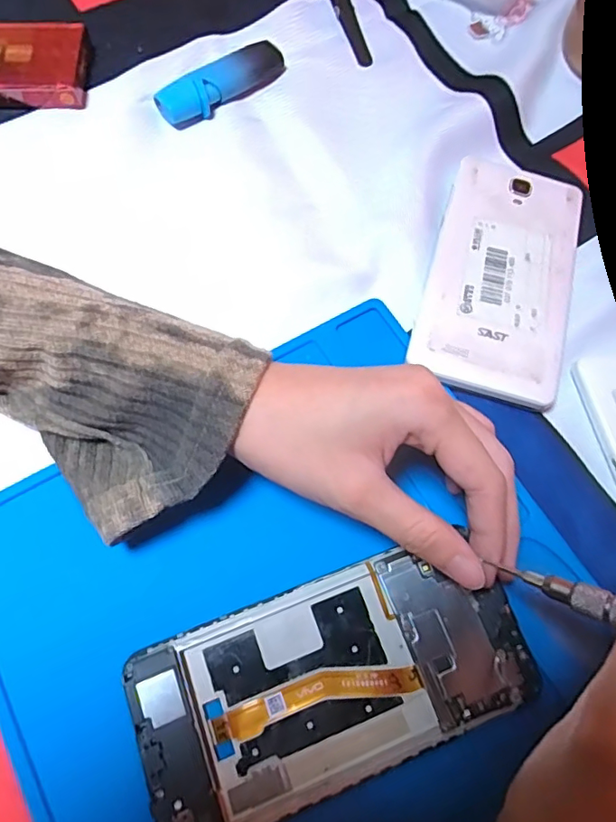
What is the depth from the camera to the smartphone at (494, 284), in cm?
27.1
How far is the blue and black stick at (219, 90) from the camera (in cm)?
31.6
